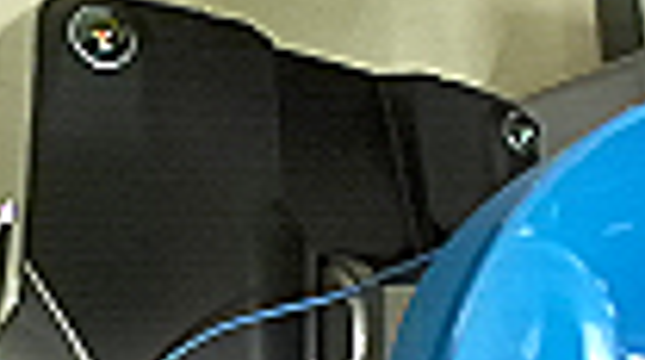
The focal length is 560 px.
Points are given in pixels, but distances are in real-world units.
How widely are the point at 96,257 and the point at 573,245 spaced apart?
14.35 inches

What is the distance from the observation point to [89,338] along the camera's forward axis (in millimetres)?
413

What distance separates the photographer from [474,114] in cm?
75.1

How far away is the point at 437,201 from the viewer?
662mm

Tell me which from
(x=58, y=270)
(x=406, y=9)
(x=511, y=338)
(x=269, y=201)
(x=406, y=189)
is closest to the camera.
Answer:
(x=511, y=338)

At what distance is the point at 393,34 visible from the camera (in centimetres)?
111.9

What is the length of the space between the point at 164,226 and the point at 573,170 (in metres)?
0.372

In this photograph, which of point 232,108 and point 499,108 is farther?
point 499,108

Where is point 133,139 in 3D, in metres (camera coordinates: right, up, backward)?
(-0.164, 0.035, -0.484)

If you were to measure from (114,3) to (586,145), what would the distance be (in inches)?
18.43

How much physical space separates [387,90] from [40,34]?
0.410 m

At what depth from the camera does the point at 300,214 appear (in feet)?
1.892

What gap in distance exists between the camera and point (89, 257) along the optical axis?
1.426 ft

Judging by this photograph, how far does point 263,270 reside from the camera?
0.494 meters

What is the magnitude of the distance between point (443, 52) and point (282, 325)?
2.836 feet

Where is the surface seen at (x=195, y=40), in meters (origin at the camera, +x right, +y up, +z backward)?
(-0.123, 0.134, -0.544)

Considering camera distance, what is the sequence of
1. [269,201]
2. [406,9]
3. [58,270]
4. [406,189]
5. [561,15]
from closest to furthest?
[58,270], [269,201], [406,189], [406,9], [561,15]

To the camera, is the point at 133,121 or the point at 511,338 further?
the point at 133,121

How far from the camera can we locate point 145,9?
1.727 feet

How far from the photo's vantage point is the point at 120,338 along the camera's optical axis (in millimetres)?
423

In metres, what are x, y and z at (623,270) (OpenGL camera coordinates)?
(0.100, -0.030, -0.190)

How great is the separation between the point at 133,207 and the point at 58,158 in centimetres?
7.1

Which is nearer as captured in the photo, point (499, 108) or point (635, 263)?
point (635, 263)
